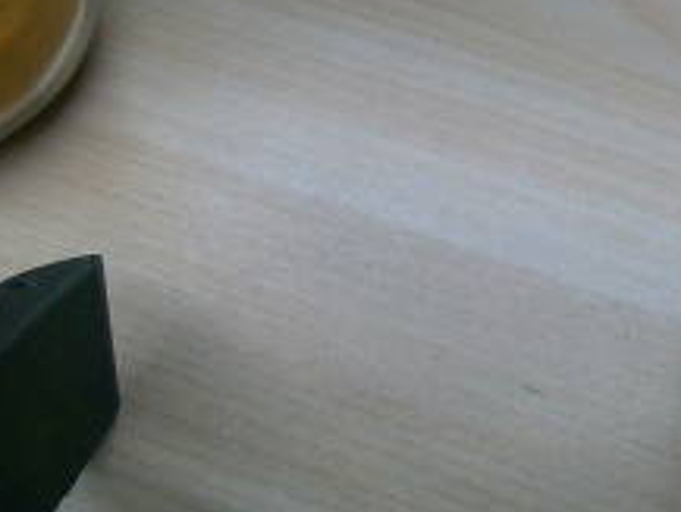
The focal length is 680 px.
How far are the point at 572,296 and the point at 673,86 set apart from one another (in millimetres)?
55

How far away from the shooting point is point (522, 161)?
132 millimetres

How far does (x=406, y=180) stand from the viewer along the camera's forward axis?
5.19 inches

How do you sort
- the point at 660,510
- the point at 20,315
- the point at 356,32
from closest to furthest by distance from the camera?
the point at 20,315, the point at 660,510, the point at 356,32

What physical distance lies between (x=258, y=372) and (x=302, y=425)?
0.039 ft

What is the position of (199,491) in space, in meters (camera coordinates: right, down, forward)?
(-0.022, 0.037, 0.110)

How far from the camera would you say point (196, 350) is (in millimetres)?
119

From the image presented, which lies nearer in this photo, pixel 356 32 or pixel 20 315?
pixel 20 315

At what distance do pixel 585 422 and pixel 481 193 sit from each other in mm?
46

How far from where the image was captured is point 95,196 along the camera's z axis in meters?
0.134

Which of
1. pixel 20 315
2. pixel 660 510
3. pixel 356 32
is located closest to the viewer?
pixel 20 315

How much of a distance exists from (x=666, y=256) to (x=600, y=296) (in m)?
0.016

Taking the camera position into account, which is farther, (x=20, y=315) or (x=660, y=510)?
(x=660, y=510)

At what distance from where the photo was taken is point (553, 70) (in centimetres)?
14.2

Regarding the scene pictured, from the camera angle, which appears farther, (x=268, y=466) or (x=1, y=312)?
(x=268, y=466)

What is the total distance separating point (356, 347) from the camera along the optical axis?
118mm

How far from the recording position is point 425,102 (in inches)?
5.49

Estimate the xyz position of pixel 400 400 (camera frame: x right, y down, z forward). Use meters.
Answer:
(0.010, 0.024, 0.114)

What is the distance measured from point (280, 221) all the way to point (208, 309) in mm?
21

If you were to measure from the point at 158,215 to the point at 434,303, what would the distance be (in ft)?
0.180

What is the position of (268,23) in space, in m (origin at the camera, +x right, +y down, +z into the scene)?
(-0.016, -0.052, 0.152)

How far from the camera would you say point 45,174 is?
13.6cm

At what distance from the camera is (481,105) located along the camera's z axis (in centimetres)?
13.9
